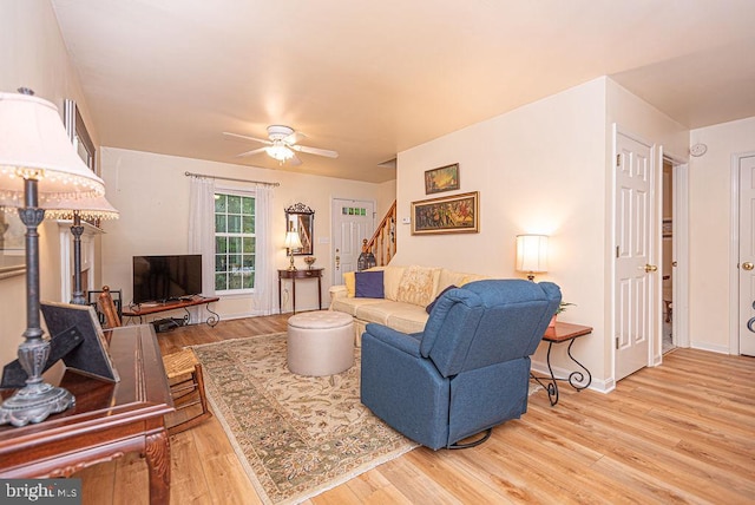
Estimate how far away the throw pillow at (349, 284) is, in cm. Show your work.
Endpoints: (348, 271), (352, 297)
Physical size ≈ 33.8 cm
Size in the image = sqrt((352 - 348)^2 + (297 - 271)^2) = 26 px
Focal length ≈ 360 px
Depth = focal length * physical size / size in the image = 360 * 33.8 / 26 = 468.0 cm
